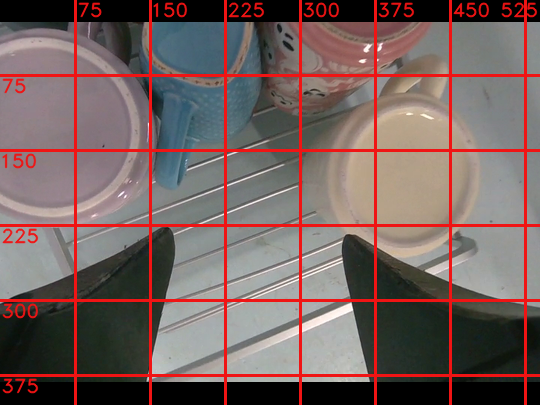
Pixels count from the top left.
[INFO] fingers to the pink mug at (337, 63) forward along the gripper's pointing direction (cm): 7.5
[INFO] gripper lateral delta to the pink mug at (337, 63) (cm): right: 4.1
